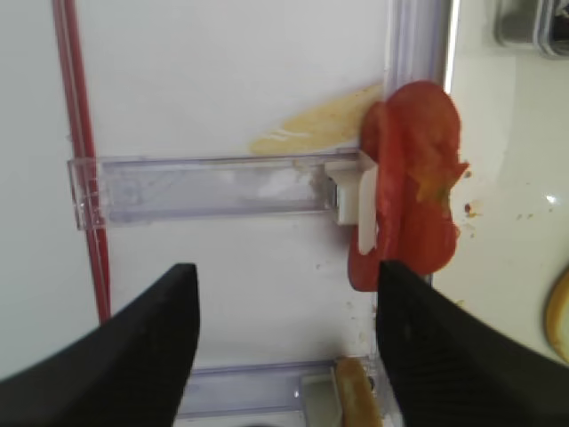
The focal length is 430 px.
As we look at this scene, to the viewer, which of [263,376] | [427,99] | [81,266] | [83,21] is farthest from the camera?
[263,376]

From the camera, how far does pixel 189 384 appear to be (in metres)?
0.28

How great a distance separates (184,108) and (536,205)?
0.20 metres

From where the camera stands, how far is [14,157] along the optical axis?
0.23 metres

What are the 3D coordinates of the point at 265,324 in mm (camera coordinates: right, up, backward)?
(-13, -81, -268)

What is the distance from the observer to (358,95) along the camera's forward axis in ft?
0.76

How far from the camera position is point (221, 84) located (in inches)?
8.88

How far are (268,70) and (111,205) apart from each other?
11.3 cm

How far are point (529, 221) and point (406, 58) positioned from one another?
12.0 cm

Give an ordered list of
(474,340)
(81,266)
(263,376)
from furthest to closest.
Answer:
(263,376)
(81,266)
(474,340)

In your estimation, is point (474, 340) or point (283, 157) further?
point (283, 157)

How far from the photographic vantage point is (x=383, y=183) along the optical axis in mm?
196

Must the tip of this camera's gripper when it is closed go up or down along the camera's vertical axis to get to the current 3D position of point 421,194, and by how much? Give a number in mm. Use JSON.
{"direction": "up", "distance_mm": 27}

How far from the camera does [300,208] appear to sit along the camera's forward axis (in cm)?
24.7

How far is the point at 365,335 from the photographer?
0.899 feet

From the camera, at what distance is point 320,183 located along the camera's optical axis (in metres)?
0.24

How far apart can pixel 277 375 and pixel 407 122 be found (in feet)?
0.59

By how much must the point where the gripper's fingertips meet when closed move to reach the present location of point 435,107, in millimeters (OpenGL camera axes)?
(62, 64, -64)

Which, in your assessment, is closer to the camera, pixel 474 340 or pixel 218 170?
pixel 474 340

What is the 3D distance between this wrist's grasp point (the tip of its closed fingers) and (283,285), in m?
0.14

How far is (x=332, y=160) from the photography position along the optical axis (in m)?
0.24

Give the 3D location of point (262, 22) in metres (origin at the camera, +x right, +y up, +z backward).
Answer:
(-0.012, 0.085, -0.218)

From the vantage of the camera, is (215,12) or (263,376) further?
(263,376)

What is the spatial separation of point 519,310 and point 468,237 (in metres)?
0.06

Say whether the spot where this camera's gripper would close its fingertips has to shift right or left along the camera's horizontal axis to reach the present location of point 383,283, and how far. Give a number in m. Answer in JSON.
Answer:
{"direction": "right", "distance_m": 0.023}

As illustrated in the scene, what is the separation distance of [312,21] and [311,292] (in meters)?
0.15

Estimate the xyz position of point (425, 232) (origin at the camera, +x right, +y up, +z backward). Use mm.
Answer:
(64, -18, -201)
